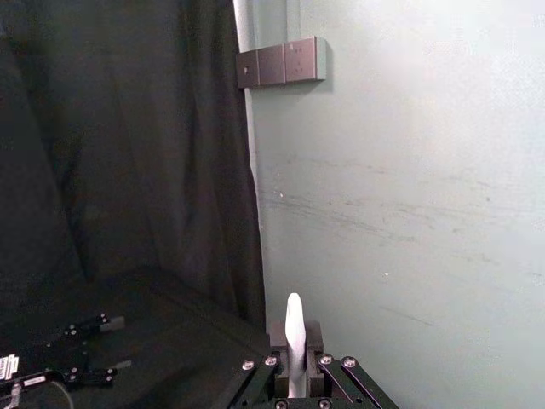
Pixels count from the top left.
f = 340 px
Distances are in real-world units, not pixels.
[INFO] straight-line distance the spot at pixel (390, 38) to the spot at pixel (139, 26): 0.578 m
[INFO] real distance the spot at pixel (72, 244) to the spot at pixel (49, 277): 0.095 m
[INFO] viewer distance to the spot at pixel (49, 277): 0.823 m
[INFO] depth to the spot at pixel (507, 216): 0.584 m
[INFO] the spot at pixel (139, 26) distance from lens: 0.797 m
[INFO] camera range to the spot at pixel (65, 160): 0.788 m
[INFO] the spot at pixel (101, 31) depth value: 0.762 m
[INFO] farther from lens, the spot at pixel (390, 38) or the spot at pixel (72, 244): The spot at pixel (72, 244)
